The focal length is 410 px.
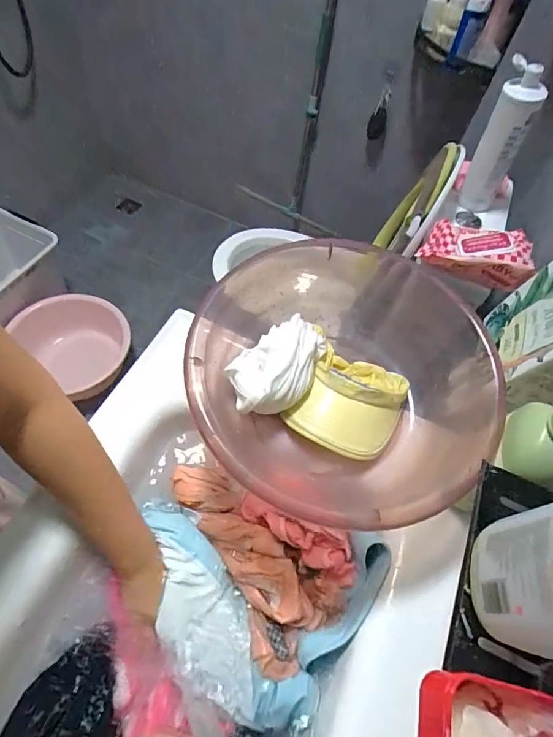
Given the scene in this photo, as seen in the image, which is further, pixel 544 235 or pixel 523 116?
pixel 544 235

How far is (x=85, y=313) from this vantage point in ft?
4.512

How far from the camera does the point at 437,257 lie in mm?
738

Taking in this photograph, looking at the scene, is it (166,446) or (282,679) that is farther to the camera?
(166,446)

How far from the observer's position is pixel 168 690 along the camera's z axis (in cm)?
42.9

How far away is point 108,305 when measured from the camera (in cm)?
137.9

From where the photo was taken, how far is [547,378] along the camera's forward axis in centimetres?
48.3

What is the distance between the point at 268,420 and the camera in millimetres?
522

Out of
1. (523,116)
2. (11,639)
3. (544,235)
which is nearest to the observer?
(11,639)

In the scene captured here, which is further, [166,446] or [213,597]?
[166,446]

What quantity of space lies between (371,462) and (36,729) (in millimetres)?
429

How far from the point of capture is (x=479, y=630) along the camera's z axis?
0.306 meters

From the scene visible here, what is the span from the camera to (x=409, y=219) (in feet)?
2.595

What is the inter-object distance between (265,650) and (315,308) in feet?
1.391

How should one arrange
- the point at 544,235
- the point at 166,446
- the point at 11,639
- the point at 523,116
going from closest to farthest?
the point at 11,639 < the point at 166,446 < the point at 523,116 < the point at 544,235

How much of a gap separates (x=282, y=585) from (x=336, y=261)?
40.5 cm

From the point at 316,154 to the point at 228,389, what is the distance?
0.916 m

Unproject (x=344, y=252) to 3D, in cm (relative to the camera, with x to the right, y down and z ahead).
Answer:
(8.9, -15.1, 54.2)

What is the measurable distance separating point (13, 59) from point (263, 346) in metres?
1.397

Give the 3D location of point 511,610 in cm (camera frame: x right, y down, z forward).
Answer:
(15.1, 15.6, 26.7)

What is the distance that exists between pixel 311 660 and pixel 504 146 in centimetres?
85.5

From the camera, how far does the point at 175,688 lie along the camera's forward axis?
16.89 inches

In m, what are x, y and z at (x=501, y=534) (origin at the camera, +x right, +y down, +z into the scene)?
(0.163, 0.121, 0.300)
